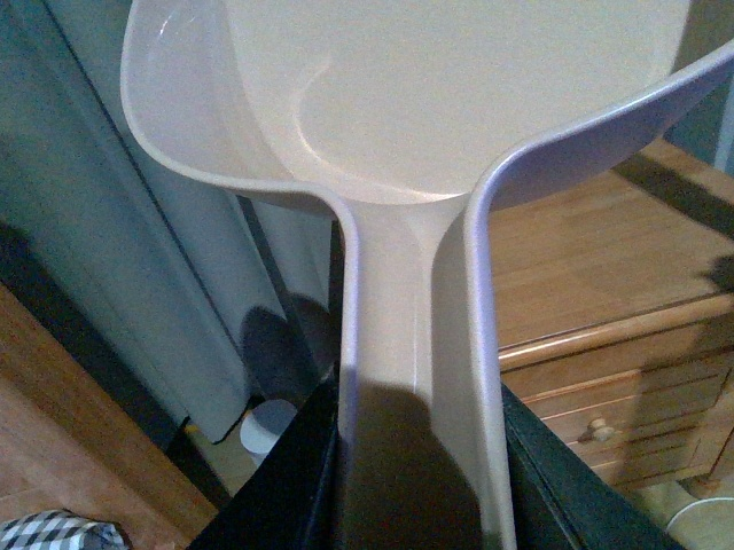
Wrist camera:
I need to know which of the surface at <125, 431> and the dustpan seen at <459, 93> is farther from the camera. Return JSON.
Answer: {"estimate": "surface at <125, 431>"}
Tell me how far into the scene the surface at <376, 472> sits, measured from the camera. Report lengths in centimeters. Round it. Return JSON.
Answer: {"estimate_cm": 8}
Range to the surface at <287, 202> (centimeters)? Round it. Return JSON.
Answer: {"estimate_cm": 11}
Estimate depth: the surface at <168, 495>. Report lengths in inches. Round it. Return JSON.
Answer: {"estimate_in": 18}
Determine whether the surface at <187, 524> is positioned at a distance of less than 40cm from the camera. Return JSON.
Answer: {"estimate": false}
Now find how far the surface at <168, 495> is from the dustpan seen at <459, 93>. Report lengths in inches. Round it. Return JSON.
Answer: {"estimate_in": 19}
